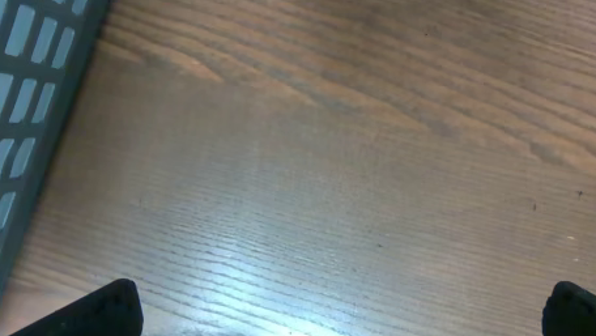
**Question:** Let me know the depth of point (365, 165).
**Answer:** 32.2 cm

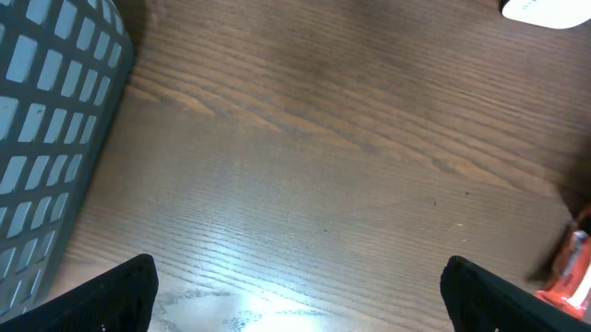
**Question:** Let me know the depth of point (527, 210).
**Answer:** 33.6 cm

